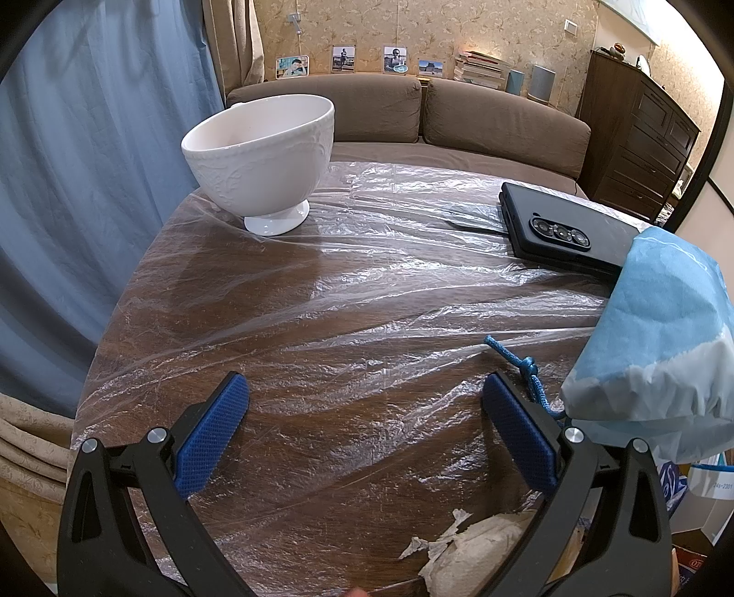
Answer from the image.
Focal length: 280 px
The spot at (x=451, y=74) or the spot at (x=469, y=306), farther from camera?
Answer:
spot at (x=451, y=74)
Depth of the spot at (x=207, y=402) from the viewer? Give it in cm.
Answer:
7.9
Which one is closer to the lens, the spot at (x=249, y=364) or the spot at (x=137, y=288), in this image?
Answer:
spot at (x=249, y=364)
